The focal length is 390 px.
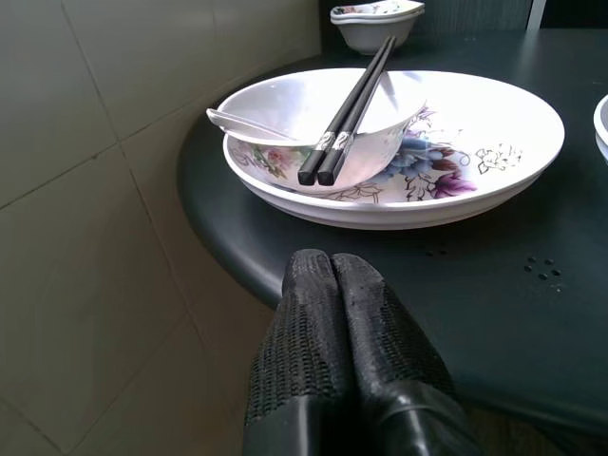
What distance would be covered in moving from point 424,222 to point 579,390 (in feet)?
0.295

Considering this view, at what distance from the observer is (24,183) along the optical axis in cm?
27.7

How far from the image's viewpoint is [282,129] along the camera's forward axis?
284mm

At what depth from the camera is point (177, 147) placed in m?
0.413

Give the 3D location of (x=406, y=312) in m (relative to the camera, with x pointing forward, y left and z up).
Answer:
(0.070, -0.018, -0.015)

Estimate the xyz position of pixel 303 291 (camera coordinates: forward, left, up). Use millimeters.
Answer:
(75, 0, -12)

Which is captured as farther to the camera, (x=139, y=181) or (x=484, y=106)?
(x=139, y=181)

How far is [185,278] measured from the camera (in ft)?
1.527

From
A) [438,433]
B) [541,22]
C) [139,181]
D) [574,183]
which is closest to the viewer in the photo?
[438,433]

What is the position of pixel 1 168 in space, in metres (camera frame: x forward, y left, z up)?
(0.262, 0.208, 0.042)

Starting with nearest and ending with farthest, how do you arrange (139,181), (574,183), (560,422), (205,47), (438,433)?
(438,433)
(560,422)
(574,183)
(139,181)
(205,47)

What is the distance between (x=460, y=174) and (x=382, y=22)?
0.354 metres

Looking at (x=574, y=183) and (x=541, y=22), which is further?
(x=541, y=22)

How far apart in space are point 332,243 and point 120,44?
10.58 inches

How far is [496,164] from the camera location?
251 millimetres

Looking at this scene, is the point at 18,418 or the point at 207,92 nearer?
the point at 18,418

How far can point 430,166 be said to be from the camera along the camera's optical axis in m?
0.262

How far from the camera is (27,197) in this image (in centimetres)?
28.0

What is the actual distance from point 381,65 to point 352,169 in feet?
0.337

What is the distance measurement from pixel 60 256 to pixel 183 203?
11.8 centimetres

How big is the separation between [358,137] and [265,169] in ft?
0.203

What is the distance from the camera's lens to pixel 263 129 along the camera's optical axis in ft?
0.762

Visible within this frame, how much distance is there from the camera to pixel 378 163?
229 millimetres
